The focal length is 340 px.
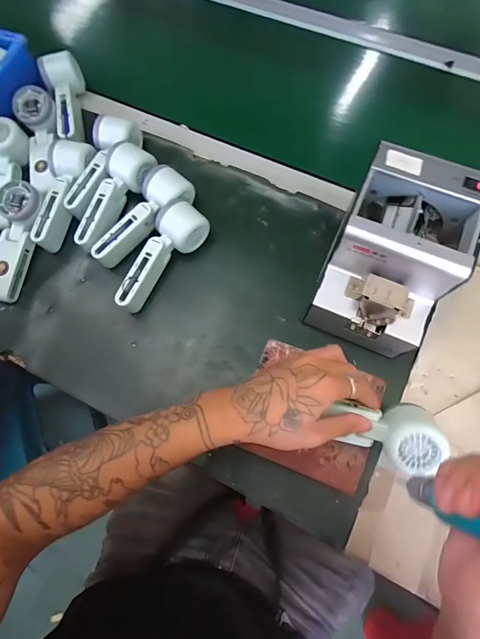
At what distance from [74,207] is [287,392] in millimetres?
407

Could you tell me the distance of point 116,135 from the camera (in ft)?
1.652

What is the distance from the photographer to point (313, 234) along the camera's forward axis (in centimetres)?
49.6

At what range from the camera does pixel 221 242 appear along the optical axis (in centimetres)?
50.8

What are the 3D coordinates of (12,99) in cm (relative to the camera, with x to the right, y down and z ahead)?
(-35.8, -34.6, 53.5)

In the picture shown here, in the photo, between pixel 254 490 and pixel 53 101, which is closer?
pixel 254 490

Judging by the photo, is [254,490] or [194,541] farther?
[194,541]

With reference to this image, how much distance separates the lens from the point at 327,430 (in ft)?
1.036

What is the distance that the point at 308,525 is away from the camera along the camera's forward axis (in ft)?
1.287

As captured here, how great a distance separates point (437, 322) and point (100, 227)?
47.6cm

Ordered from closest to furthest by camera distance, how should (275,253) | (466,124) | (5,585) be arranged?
1. (5,585)
2. (275,253)
3. (466,124)

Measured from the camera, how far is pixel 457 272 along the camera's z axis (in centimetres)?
32.3

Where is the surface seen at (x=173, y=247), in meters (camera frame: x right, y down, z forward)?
(-0.092, -0.100, 0.472)

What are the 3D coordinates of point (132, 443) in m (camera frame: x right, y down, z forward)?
(-0.097, 0.112, 0.307)

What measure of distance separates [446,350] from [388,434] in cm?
17.2

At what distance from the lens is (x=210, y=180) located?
522mm

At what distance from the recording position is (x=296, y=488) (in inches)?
15.78

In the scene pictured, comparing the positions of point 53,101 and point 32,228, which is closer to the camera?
point 32,228

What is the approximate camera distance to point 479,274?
46.0 centimetres

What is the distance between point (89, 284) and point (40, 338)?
0.324 ft

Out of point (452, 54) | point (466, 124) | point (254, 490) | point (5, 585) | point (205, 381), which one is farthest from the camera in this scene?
point (466, 124)

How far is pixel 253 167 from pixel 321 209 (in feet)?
0.416

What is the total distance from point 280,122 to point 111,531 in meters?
0.776
